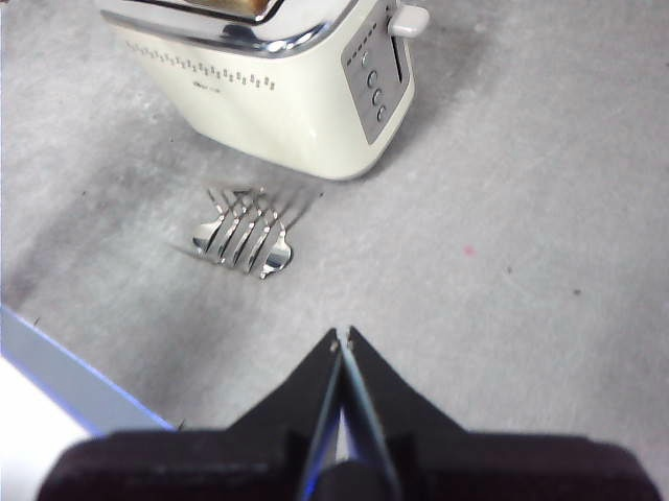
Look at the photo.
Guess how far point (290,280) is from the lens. around 0.444 m
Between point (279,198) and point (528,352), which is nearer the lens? point (528,352)
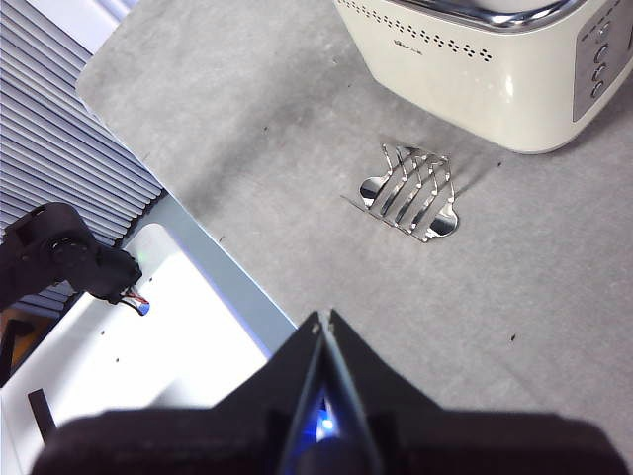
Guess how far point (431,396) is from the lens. around 0.385 m
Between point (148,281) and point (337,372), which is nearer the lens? point (337,372)
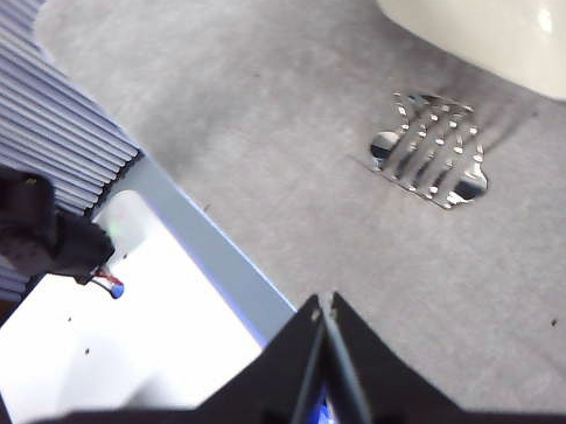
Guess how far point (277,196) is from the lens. around 0.517 m
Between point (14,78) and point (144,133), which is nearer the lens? point (144,133)
